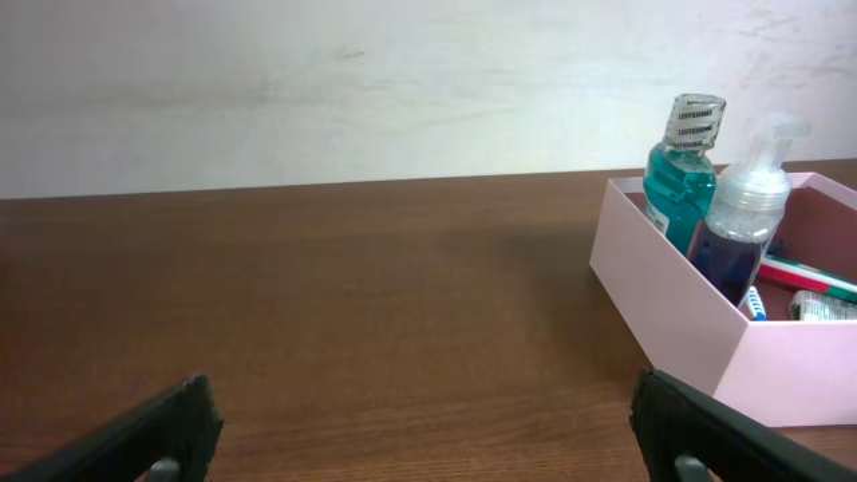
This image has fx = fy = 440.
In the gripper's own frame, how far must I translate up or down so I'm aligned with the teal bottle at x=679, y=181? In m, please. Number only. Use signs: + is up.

-0.022

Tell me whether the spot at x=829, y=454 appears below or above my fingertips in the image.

below

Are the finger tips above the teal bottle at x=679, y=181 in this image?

no

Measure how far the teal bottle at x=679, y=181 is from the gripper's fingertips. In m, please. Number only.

0.280

